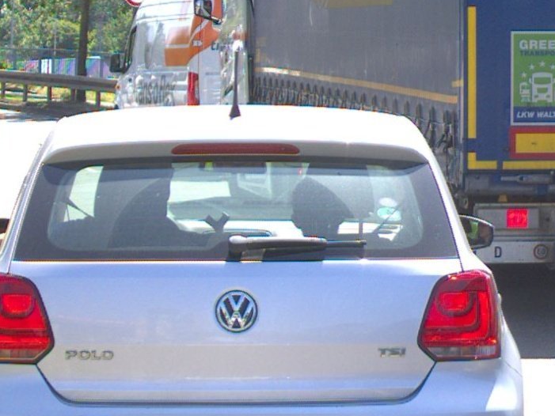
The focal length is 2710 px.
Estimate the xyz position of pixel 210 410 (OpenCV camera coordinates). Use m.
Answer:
(-0.18, 0.54, 7.32)

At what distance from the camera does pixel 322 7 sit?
85.4 feet

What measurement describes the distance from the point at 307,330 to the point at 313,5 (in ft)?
64.5

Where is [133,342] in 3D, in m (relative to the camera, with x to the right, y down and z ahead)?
(-0.39, 0.36, 7.34)

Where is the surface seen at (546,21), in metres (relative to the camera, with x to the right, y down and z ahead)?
(1.67, -1.15, 16.78)

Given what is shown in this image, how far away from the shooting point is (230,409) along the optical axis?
24.0 ft

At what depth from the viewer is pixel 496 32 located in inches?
659

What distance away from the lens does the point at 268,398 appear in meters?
7.34

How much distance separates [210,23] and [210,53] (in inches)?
24.9

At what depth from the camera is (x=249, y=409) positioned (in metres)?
7.33

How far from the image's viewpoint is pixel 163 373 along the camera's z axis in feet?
23.9

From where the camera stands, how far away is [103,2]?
6403cm

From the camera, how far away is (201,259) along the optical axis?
28.2 feet

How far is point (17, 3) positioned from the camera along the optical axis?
71325 mm
